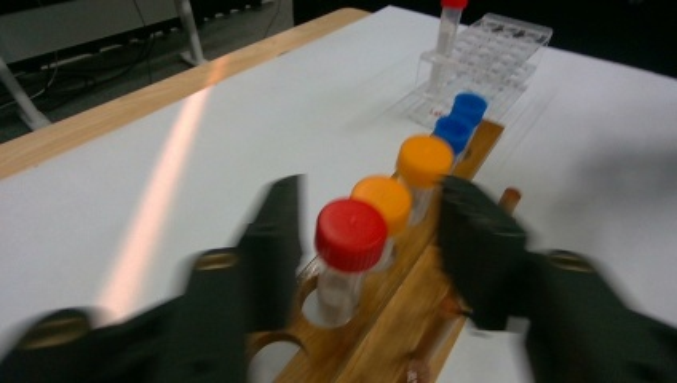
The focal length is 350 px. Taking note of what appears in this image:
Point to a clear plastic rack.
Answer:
(497, 55)

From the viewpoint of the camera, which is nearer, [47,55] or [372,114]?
[372,114]

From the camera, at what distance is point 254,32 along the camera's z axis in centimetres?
213.7

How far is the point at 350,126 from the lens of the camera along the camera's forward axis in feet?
1.20

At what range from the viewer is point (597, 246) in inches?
10.31

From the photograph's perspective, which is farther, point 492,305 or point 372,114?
point 372,114

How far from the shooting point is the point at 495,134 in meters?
0.22

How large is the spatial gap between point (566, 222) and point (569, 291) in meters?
0.26

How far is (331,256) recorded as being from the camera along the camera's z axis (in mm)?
89

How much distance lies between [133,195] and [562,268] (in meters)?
0.31

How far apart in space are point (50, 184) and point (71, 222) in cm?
5.8

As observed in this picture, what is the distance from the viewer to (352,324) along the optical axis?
129 mm

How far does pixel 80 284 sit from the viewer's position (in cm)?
22.9

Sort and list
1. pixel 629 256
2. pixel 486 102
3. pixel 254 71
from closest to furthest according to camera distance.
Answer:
pixel 486 102 < pixel 629 256 < pixel 254 71

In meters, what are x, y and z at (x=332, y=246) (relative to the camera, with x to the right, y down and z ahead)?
(-0.001, 0.014, 0.090)

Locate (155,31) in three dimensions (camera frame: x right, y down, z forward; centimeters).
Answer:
(-106.4, -93.8, 200.3)

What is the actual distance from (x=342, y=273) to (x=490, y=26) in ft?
1.31

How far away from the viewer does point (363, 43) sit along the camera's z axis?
52.3 centimetres
